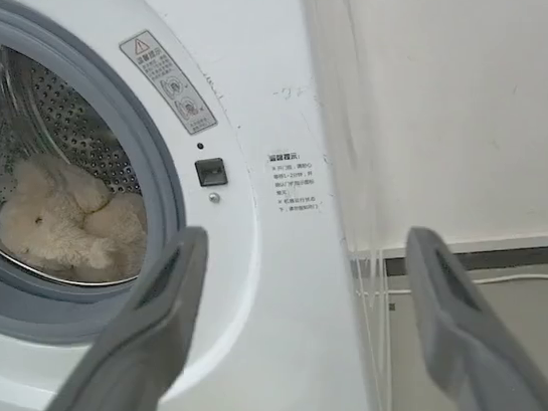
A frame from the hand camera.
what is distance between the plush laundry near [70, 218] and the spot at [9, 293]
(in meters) 0.115
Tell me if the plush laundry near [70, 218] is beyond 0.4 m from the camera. yes
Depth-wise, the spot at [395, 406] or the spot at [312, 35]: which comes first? spot at [312, 35]
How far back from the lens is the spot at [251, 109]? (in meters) 0.337
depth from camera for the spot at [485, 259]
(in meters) 0.930
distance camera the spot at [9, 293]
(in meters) 0.553
